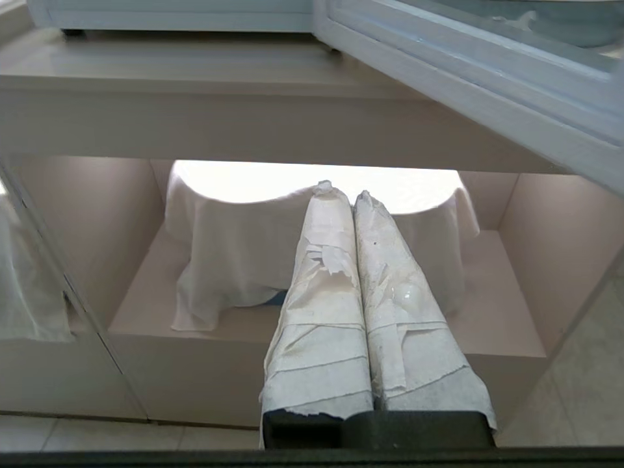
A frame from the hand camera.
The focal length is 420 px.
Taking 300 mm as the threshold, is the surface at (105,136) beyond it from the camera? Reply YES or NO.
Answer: YES
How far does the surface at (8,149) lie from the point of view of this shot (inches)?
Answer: Somewhere near 21.0 in.
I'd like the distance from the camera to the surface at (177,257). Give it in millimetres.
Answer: Approximately 926 mm.
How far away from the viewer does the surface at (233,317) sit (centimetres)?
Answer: Its depth is about 81.7 cm.
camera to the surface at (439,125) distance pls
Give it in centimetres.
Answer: The surface at (439,125) sits about 46.5 cm away.
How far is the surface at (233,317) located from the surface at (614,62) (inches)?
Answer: 27.9 in
